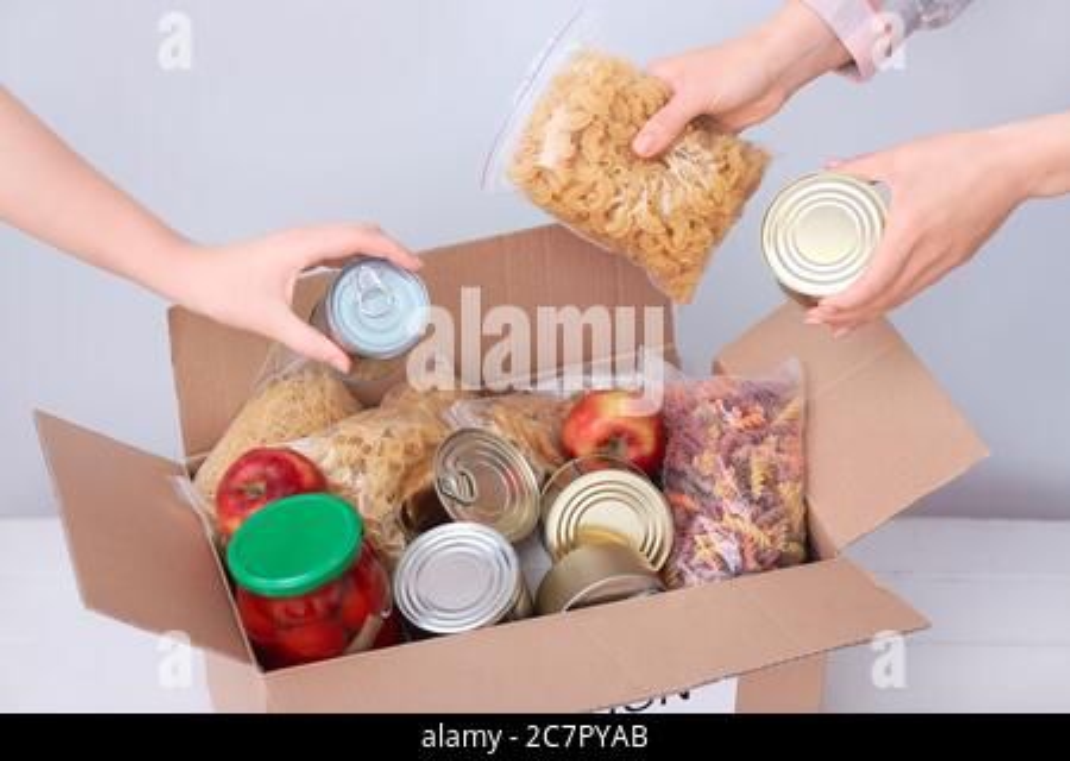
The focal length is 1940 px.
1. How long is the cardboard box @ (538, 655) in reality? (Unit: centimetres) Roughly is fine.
about 57 cm
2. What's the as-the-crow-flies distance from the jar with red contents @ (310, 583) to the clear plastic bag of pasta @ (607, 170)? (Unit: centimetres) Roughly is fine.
about 35 cm
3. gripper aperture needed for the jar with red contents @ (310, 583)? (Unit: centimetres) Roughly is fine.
about 10 cm
